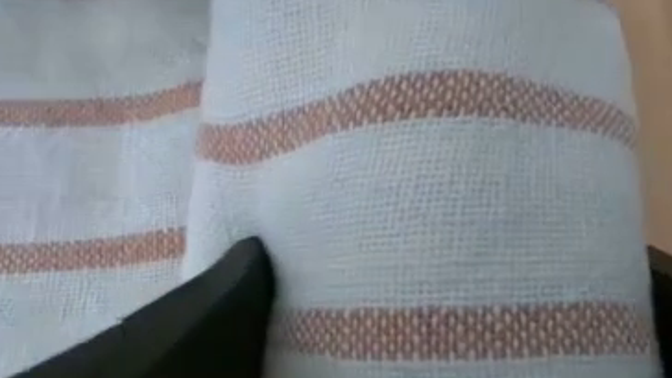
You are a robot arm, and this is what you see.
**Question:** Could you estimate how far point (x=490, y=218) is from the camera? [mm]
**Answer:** approx. 81 millimeters

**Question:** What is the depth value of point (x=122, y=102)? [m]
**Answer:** approx. 0.145 meters

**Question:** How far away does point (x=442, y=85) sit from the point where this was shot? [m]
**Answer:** approx. 0.086 meters

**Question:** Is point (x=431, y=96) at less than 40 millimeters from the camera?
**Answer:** no

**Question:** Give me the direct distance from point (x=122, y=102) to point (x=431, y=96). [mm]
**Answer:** approx. 87 millimeters

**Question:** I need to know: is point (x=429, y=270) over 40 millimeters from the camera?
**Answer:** yes

